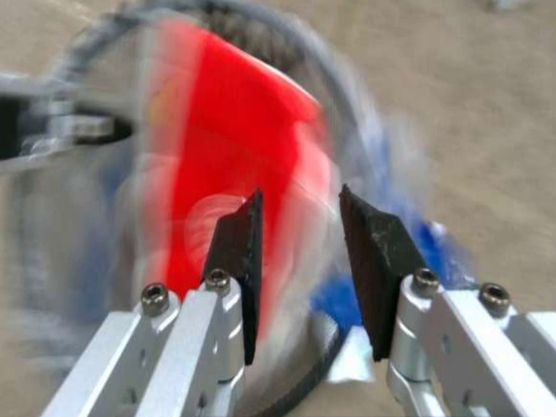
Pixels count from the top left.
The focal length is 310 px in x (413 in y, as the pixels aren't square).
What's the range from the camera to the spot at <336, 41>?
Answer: Roughly 80.9 centimeters
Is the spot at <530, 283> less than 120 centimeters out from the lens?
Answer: Yes
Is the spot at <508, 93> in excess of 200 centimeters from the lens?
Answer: No
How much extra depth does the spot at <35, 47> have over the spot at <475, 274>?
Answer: Roughly 19.0 centimeters
